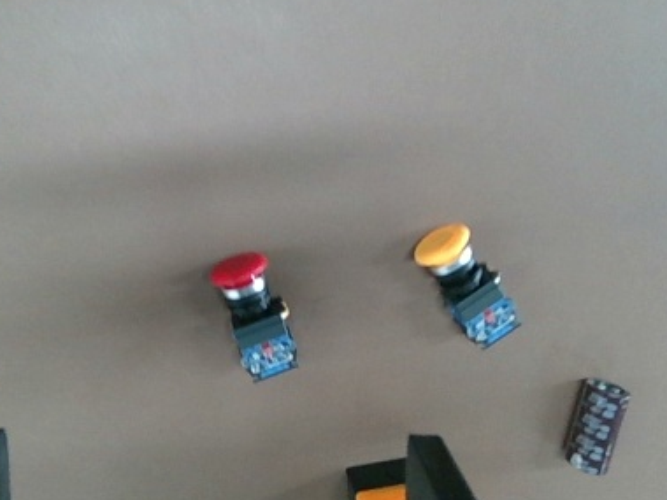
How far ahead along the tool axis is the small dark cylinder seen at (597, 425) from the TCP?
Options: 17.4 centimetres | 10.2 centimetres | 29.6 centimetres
29.6 centimetres
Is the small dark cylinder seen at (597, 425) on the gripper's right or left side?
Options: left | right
right
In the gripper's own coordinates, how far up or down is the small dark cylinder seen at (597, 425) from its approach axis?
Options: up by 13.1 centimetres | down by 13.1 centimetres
down by 13.1 centimetres
